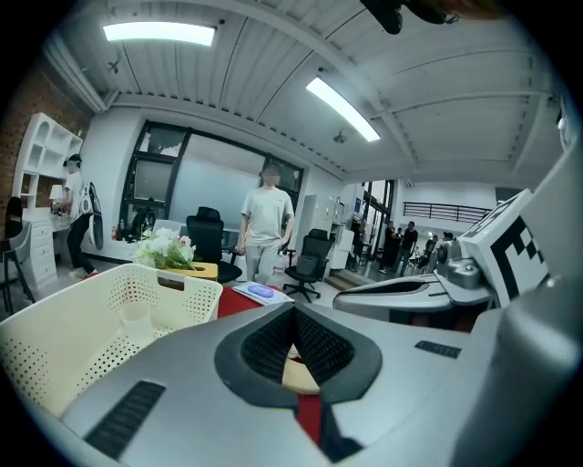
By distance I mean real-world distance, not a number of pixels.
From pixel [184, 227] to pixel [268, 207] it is one hundred fifty-six centimetres.
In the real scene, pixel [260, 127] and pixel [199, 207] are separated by one hundred ninety-two centimetres, point to point.
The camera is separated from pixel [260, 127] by two hundred sixteen centimetres.
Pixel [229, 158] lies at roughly two hundred thirty-six centimetres from the camera.
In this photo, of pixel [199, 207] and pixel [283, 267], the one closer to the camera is pixel [199, 207].
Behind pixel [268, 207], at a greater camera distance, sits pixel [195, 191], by seventy-six centimetres.
